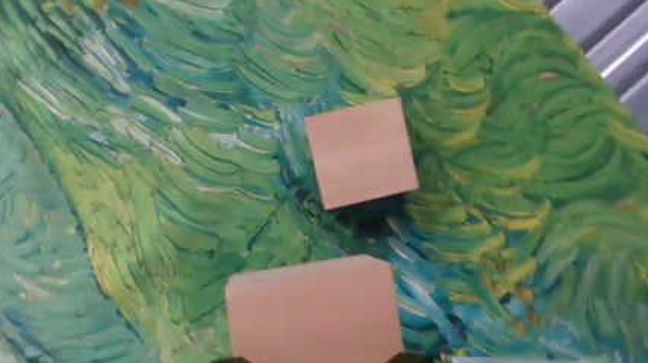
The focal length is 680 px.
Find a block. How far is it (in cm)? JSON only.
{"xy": [356, 135], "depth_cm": 41.8}
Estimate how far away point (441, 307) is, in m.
0.481
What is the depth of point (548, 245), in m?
0.482
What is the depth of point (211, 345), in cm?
47.4
